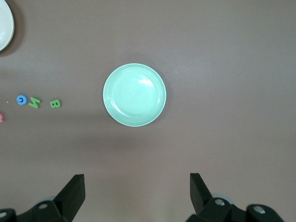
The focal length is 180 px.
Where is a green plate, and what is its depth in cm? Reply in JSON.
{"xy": [134, 95], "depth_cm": 58.4}
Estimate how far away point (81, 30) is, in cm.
56.2
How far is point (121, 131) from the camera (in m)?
0.602
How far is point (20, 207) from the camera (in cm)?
64.2
